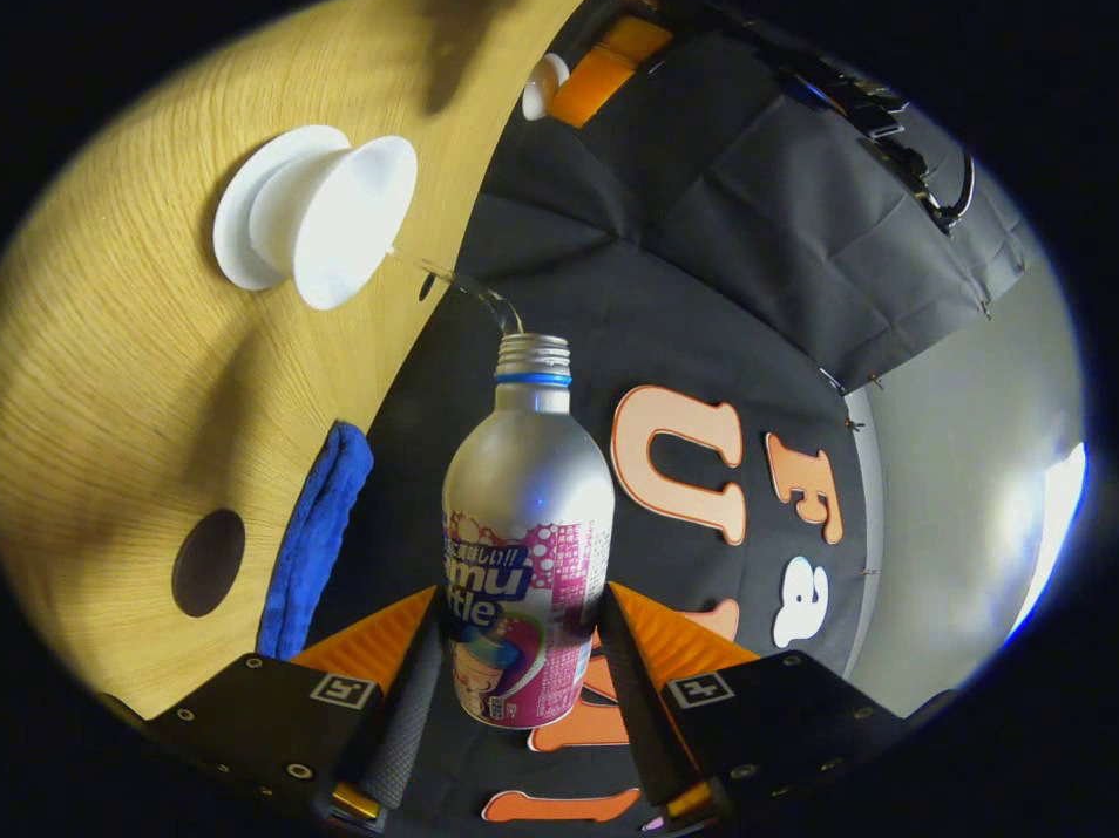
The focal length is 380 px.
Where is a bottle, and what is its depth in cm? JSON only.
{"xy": [528, 558], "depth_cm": 10.3}
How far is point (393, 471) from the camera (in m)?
0.492
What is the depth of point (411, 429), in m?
0.528
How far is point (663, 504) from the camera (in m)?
0.533
